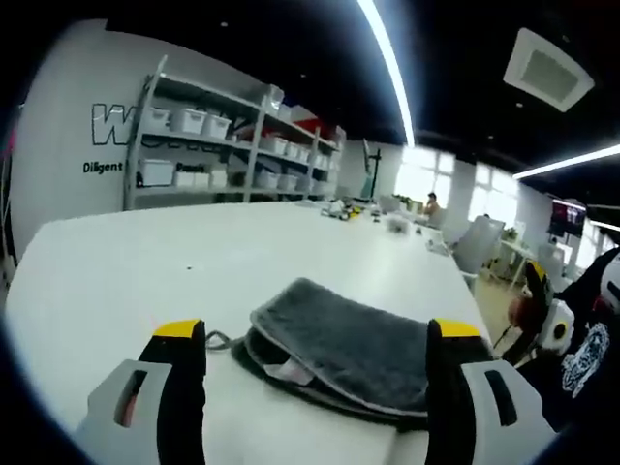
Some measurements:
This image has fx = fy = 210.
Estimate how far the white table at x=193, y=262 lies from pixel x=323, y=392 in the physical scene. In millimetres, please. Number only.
363

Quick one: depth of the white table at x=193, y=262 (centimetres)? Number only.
38.1

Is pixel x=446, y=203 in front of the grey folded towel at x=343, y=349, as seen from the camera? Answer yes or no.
no

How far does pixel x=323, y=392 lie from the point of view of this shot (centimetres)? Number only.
15.0

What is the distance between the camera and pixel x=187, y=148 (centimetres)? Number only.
207.4

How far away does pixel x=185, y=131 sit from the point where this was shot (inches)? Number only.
59.3

